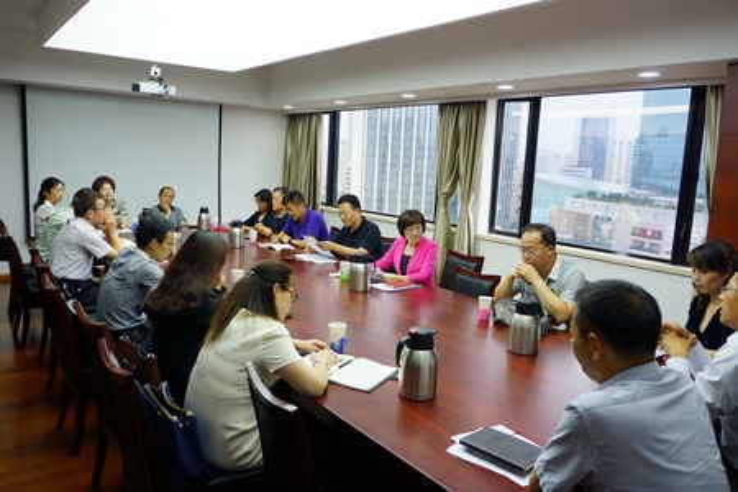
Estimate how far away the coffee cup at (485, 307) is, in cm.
305.5
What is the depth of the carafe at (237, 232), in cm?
505.9
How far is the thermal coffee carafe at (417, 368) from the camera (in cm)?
202.9
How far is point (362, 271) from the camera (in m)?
3.61
